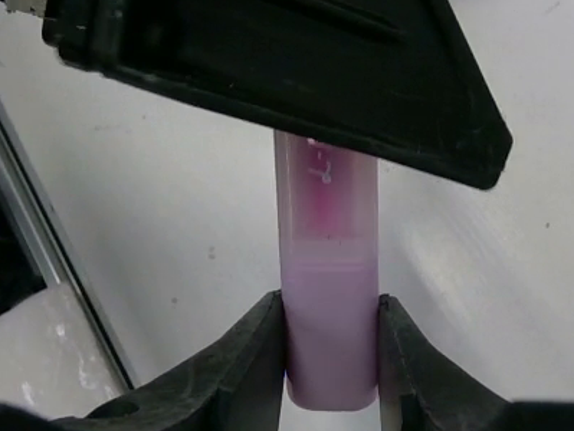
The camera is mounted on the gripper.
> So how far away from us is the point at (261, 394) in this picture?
10.4 cm.
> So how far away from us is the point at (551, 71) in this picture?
37.4 cm.
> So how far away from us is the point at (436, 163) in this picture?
11.6 cm.
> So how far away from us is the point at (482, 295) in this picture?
34.5 cm.
